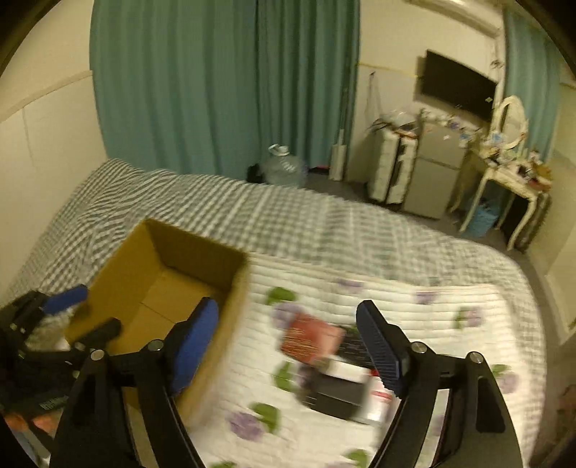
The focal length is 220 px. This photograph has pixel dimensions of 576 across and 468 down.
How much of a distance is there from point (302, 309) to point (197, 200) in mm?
340

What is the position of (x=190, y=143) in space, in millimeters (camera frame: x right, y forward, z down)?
(-605, 1196, -611)

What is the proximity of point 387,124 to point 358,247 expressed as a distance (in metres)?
1.605

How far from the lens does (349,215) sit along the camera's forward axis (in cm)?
43.2

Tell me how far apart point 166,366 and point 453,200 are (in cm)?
231.2

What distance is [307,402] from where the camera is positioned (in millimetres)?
231

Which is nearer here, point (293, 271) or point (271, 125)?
point (293, 271)

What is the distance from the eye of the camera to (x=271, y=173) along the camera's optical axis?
5.022ft

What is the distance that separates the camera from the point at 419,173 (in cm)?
141.4

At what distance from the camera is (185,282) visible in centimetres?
33.5

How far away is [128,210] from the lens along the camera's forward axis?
0.450 metres

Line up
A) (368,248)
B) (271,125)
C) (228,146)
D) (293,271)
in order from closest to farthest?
(293,271), (368,248), (228,146), (271,125)

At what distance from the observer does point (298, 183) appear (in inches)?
64.81

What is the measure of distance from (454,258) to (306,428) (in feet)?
1.375

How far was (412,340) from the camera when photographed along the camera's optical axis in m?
0.285

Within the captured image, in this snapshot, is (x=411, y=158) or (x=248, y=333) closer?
(x=248, y=333)

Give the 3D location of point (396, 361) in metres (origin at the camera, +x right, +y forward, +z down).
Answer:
(0.042, 0.069, 0.046)
